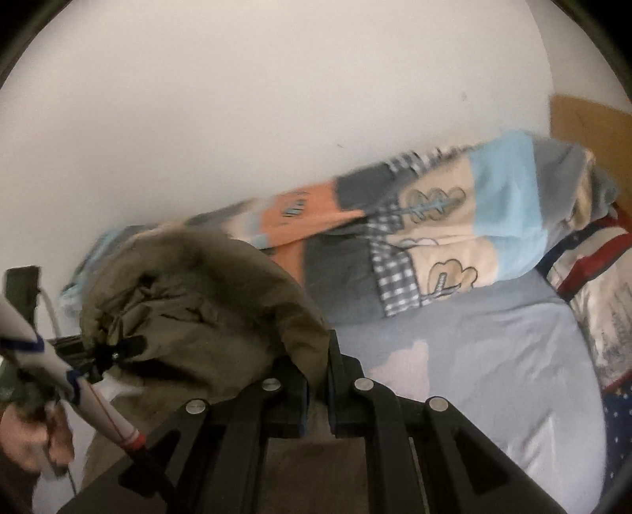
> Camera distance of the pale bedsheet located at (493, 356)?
Depth: 26.0 centimetres.
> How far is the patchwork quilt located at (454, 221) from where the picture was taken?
That's 33.0 centimetres.
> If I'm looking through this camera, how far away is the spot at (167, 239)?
Close to 12.4 centimetres.
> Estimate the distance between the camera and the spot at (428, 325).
That's 34.3 centimetres.
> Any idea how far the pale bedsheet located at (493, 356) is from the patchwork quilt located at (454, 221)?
Straight line: 21.3 centimetres.
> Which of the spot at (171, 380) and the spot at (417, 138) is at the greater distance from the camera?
The spot at (417, 138) lies farther out.
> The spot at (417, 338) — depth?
About 33.4 centimetres.
